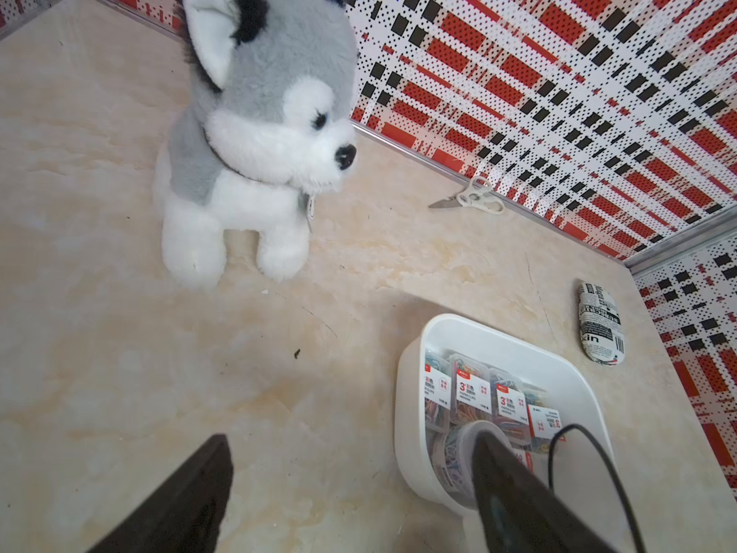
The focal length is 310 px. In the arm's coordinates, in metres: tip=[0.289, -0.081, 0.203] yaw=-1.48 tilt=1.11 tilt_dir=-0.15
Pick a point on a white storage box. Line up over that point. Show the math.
White storage box: pixel (537, 360)
Going straight down, the gripper lands at: (245, 476)
Offset right in the image ≈ 0.304 m
Offset up in the image ≈ 0.109 m
Image right, in the arm's axes = (cos(yaw), sin(yaw)) = (cos(-1.48), sin(-1.48)) = (0.091, -0.996)
Image up, in the arm's axes = (-sin(yaw), cos(yaw)) = (0.996, 0.091)
Move = offset right * image right + offset up * image up = 0.304 * (0.091, -0.996) + 0.109 * (0.996, 0.091) = (0.136, -0.293) m
New position = tip + move = (0.289, -0.081) + (0.136, -0.293) = (0.425, -0.374) m
Distance to move = sqrt(0.136^2 + (-0.293)^2) = 0.323 m
Lined up before the move (within 0.02 m)? 0.323 >= 0.02, so no
